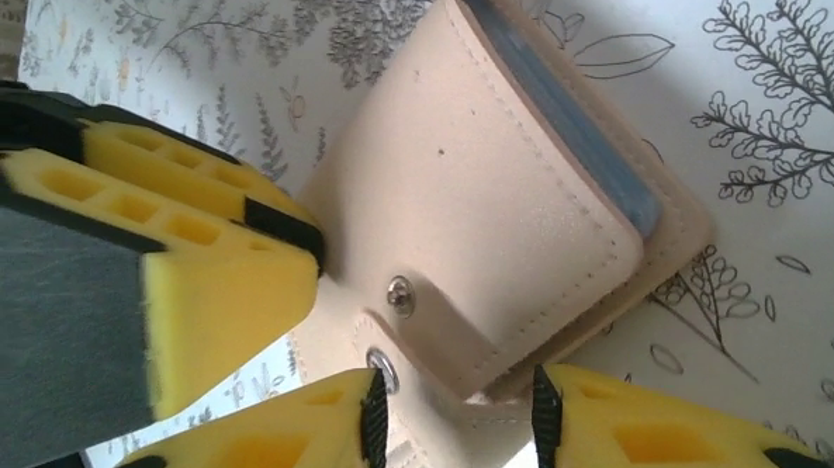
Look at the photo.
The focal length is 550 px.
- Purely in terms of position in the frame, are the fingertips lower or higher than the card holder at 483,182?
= lower
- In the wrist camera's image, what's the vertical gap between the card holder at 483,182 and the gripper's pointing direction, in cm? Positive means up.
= +3.2
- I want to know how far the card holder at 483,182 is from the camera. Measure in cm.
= 9.5
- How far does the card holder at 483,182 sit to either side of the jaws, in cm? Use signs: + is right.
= +0.4
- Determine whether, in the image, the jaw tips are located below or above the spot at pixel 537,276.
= below
